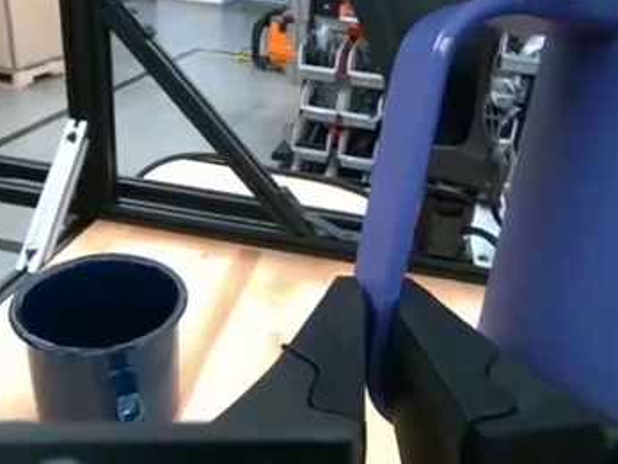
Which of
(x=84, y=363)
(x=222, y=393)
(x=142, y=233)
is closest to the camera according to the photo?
(x=84, y=363)

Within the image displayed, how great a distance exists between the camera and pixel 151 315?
387 millimetres

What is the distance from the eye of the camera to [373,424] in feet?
1.310

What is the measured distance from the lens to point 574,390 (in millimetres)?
87

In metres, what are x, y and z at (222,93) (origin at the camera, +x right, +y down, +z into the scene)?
(-0.547, -0.884, 3.622)

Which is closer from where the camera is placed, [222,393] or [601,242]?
[601,242]

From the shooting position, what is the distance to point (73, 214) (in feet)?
1.932

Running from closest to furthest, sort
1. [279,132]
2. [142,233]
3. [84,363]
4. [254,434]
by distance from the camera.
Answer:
1. [254,434]
2. [84,363]
3. [142,233]
4. [279,132]

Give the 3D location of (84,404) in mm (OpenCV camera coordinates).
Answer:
(-125, 96, 325)

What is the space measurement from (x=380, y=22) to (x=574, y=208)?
0.052 meters

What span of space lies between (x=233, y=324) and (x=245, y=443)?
449mm

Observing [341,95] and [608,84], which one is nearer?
[608,84]

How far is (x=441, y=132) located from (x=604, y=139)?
33 mm

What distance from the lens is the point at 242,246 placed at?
587 millimetres

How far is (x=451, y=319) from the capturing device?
8.5 centimetres

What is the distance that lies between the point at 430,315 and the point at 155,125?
3.222 metres

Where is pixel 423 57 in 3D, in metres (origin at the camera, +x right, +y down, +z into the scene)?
(0.018, -0.027, 0.087)

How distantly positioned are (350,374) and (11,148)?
120.17 inches

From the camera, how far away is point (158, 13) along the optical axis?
499.2cm

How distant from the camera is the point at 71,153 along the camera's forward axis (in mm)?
545

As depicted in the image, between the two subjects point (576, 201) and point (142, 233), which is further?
point (142, 233)

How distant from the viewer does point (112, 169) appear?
23.00 inches
